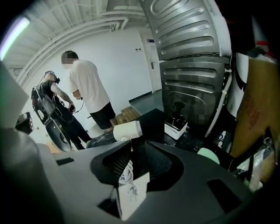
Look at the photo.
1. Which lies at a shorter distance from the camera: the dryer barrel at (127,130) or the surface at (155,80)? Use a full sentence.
Looking at the dryer barrel at (127,130) and the surface at (155,80), what sits nearer the lens is the dryer barrel at (127,130).
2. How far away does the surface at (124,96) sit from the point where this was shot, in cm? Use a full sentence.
The z-distance from the camera to the surface at (124,96) is 199 cm.
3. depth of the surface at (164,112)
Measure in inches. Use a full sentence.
Looking through the camera, the surface at (164,112) is about 16 in away.
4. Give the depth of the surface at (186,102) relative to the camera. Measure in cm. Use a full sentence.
The surface at (186,102) lies at roughly 47 cm from the camera.
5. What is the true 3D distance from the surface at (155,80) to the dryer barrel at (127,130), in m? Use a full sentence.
The distance from the surface at (155,80) to the dryer barrel at (127,130) is 2.35 m.
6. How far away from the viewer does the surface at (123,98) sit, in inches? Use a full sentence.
From the lens, the surface at (123,98) is about 79 in away.
